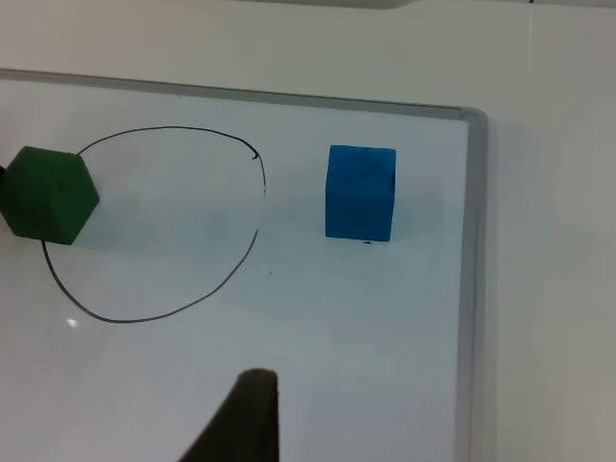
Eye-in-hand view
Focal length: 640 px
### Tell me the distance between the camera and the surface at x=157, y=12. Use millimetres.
718 millimeters

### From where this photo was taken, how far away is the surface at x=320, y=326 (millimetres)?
432 millimeters

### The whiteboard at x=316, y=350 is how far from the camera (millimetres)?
420 millimeters

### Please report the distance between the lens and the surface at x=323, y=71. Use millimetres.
633 millimeters

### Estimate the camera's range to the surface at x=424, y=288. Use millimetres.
450 millimeters

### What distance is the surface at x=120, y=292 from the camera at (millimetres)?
458 millimeters

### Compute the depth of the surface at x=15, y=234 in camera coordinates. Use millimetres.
494 millimeters

